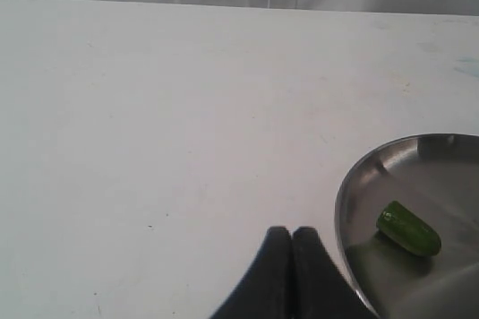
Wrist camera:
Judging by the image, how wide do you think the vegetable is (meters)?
0.024
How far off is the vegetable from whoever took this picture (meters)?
0.313
